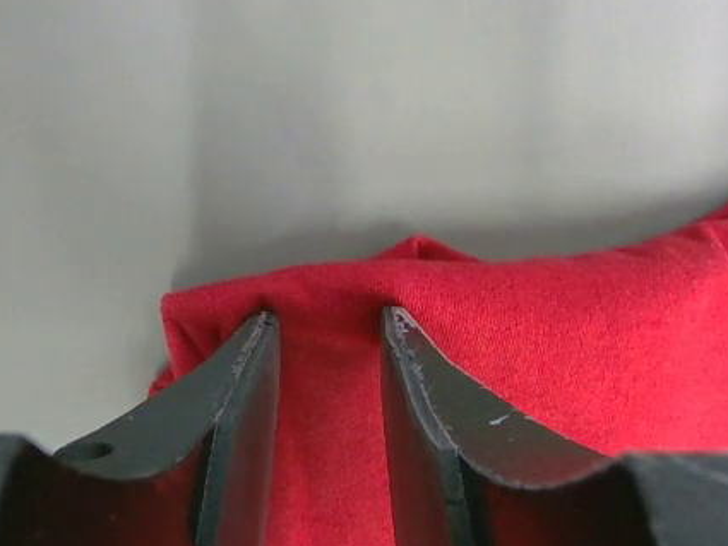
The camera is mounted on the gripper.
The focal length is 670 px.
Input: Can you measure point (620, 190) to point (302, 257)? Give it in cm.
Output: My estimate is 9.3 centimeters.
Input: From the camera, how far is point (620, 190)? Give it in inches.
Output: Looks like 7.4 inches.
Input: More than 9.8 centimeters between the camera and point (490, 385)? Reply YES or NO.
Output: YES
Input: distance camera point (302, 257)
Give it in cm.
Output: Maybe 15.7 centimeters.
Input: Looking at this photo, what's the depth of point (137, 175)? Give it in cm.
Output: Approximately 13.9 centimeters.
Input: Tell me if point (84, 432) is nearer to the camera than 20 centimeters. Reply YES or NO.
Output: YES
